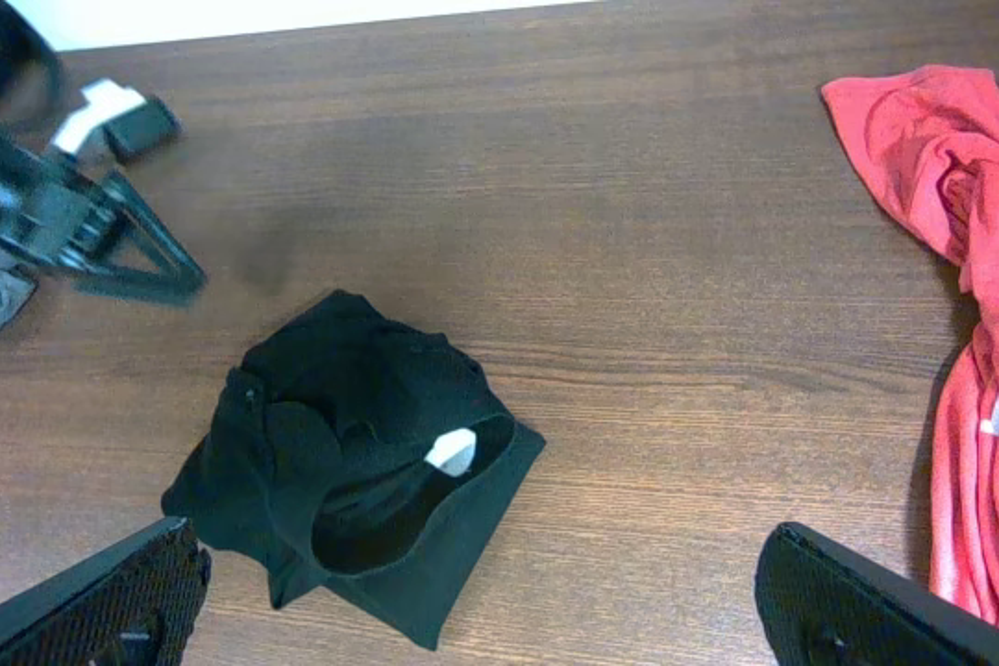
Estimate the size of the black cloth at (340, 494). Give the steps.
Physical size ≈ 19.7 cm
Opposite edges: (281, 606), (425, 335)
Size in the image = sqrt((425 - 281)^2 + (606 - 335)^2) = 307 px
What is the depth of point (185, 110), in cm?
63.8
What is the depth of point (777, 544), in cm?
9.1
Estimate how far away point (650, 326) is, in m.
0.438
